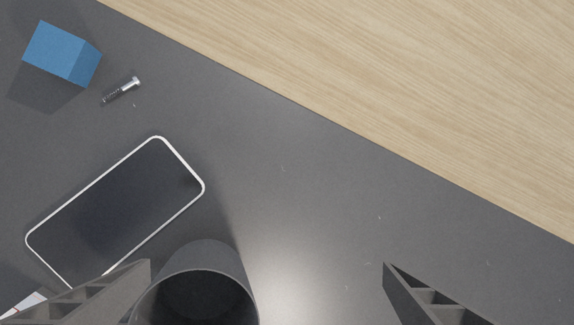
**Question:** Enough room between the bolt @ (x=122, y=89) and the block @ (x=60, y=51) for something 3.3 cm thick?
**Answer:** No.

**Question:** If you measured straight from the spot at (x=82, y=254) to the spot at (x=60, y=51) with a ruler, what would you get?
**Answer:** About 18.0 cm.

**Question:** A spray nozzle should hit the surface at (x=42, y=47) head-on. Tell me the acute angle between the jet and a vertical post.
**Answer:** About 0°.

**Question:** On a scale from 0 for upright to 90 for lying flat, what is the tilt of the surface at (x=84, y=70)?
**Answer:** About 0°.

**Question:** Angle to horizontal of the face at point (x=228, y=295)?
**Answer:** About 0°.

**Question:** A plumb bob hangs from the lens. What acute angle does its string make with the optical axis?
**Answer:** About 11°.

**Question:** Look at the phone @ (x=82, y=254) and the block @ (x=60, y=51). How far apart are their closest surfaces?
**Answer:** About 7.2 cm.

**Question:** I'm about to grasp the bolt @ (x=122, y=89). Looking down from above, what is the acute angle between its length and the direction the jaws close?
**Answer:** About 35°.

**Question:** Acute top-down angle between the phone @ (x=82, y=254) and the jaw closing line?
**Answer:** About 40°.

